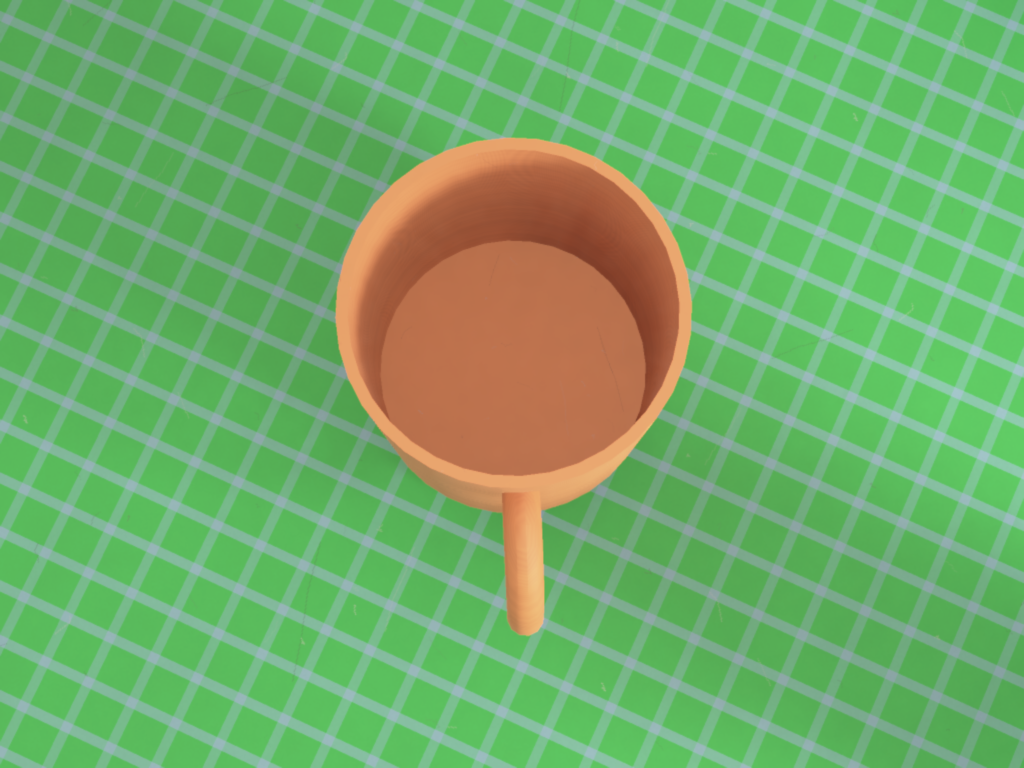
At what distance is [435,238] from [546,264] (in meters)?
0.047

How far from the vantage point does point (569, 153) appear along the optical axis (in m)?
0.407

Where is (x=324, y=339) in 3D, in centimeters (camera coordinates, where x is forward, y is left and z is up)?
(50.8, 5.9, 1.4)

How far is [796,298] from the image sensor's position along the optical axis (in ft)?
1.674

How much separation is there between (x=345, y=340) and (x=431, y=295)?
0.108 m

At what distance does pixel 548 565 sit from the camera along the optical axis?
499mm

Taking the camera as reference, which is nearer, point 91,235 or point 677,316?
point 677,316

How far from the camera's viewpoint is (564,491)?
1.444ft

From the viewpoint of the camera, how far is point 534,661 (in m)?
0.495

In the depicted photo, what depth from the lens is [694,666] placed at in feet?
1.622

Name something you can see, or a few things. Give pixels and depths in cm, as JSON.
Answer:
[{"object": "mug", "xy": [514, 331], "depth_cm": 50.5}]

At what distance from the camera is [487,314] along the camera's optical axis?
505 mm

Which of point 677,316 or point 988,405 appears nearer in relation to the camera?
point 677,316

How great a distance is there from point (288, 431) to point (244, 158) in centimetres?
9.0

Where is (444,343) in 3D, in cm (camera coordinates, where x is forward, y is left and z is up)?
(50.4, 2.1, 1.3)

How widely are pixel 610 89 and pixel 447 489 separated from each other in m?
0.148

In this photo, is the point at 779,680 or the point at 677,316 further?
the point at 779,680

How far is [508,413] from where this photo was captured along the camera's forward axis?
1.644 ft
